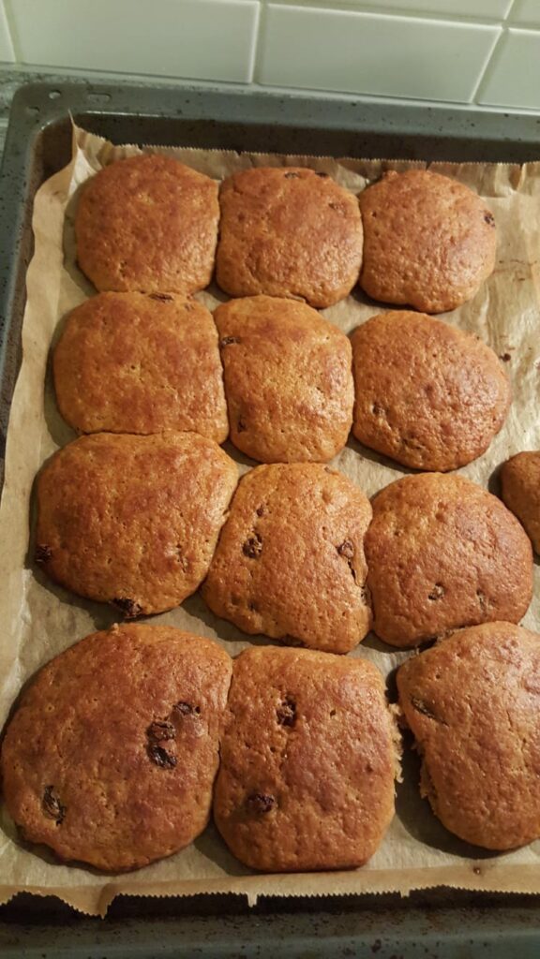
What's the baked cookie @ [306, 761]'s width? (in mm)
Close to 73 mm.

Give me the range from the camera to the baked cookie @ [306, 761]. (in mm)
The camera is 426 mm from the baked cookie @ [306, 761].

